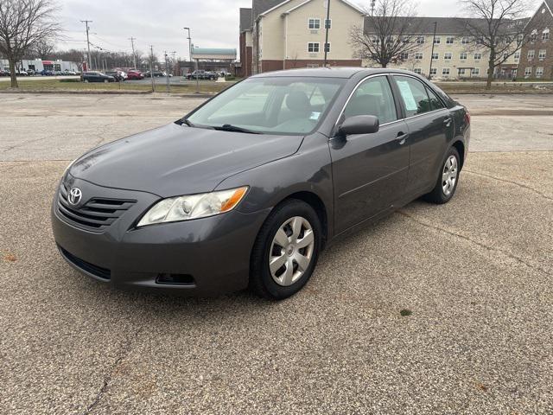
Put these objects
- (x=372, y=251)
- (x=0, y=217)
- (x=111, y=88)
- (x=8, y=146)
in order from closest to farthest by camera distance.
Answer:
1. (x=372, y=251)
2. (x=0, y=217)
3. (x=8, y=146)
4. (x=111, y=88)

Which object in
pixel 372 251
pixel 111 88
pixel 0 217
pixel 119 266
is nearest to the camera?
pixel 119 266

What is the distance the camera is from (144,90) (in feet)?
103

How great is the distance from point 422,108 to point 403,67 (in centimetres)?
7172

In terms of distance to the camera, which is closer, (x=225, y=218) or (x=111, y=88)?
(x=225, y=218)

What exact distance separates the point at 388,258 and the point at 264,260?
1.45 m

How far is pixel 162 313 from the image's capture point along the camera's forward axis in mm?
2838

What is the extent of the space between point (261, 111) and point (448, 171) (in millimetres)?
2581

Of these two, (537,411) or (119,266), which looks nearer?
(537,411)

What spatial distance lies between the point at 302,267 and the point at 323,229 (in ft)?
1.23

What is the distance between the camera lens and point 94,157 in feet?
10.5

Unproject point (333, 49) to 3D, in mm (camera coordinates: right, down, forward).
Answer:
(7051, -19351, 52219)

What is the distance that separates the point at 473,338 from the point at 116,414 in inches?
81.2

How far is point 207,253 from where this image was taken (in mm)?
2455

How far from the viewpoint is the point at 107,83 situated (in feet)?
152

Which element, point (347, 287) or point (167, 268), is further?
point (347, 287)

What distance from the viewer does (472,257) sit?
12.3ft

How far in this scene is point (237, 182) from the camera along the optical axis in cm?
258

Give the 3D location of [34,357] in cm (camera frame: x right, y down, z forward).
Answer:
(-136, 84, 239)

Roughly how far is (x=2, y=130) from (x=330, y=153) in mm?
11049

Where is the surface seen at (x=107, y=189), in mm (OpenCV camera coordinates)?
(-1044, -110, 2631)

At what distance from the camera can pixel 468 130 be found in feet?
17.9

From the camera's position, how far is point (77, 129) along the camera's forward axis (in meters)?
11.4
